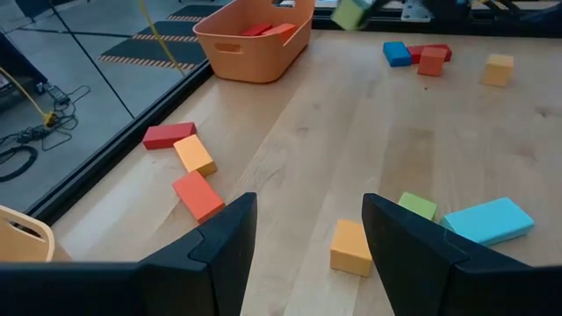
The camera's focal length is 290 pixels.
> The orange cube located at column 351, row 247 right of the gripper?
Yes.
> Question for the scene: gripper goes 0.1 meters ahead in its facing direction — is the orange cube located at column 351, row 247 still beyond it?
No.
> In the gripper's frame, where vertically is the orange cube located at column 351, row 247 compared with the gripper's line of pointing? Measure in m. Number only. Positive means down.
0.074
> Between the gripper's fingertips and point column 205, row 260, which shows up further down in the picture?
Point column 205, row 260.
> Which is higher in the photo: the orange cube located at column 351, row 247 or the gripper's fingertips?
The gripper's fingertips.
